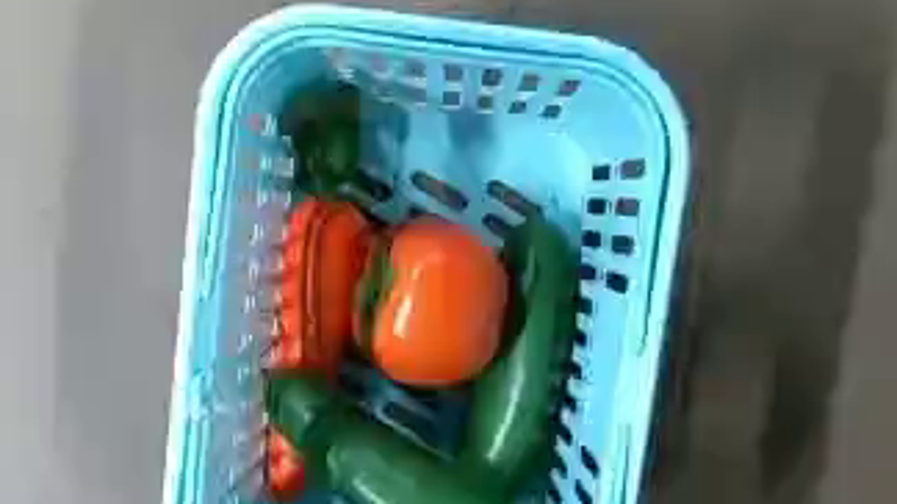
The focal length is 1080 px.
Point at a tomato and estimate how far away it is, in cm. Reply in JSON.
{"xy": [433, 308], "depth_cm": 51.3}
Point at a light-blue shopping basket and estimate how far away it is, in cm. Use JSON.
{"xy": [444, 42], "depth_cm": 42.8}
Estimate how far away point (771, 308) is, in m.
0.589
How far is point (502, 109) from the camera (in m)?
0.546
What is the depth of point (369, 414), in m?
0.548
